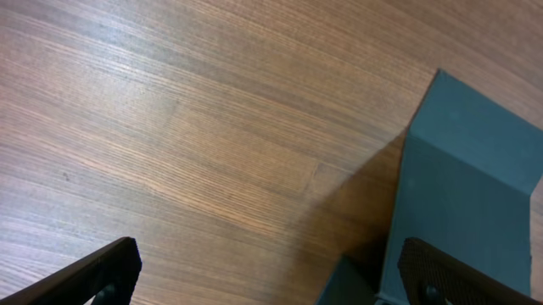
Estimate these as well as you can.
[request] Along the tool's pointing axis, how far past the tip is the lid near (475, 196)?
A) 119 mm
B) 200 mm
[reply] B
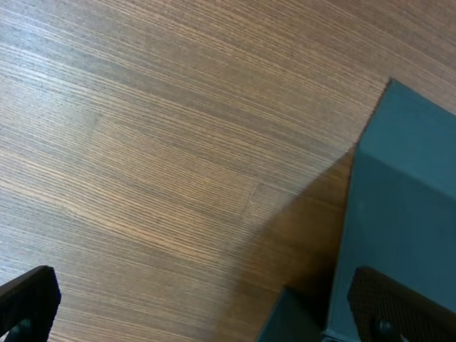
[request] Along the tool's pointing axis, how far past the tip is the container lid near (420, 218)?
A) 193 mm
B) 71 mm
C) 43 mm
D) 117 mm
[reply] A
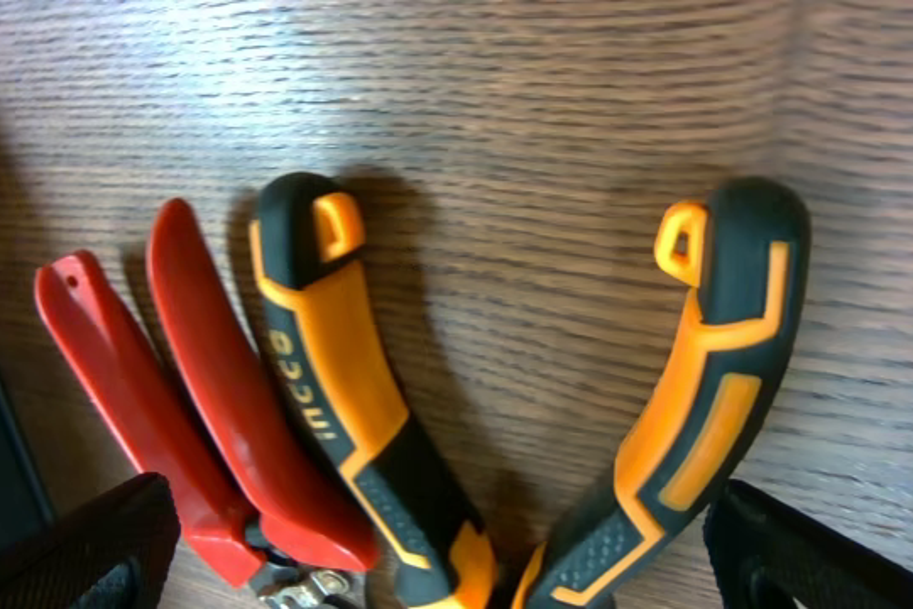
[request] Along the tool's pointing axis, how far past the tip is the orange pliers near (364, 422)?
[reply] 10 mm
